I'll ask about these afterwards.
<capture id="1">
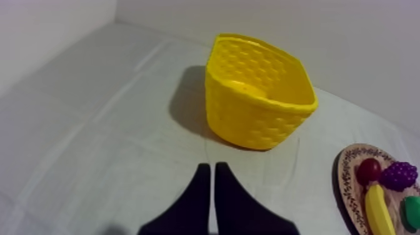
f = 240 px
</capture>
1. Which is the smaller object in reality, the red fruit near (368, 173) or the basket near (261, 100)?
red fruit
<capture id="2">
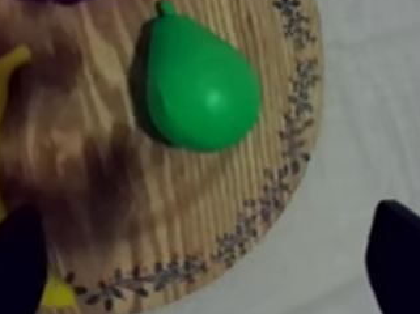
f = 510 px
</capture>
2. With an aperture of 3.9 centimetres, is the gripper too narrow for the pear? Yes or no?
Yes.
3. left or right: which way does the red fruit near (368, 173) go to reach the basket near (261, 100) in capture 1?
left
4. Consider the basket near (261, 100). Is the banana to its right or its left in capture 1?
right
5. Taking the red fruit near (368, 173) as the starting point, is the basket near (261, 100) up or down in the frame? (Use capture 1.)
up
